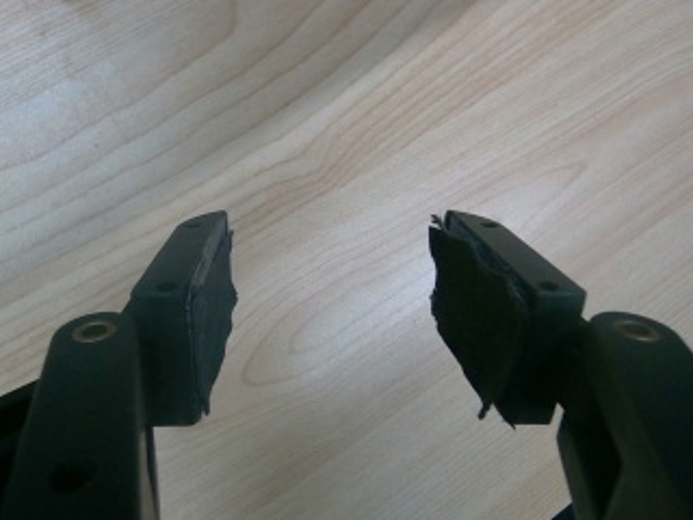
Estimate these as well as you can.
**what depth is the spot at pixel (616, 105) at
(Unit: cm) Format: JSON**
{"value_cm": 22.4}

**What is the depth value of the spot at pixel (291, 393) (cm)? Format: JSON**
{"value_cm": 18.4}

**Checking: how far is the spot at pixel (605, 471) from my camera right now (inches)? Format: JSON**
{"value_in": 2.6}

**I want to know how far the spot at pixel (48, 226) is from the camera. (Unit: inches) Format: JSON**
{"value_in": 6.3}

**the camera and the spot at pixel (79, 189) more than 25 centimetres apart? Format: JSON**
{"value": false}

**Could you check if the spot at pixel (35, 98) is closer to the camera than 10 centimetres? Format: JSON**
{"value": false}

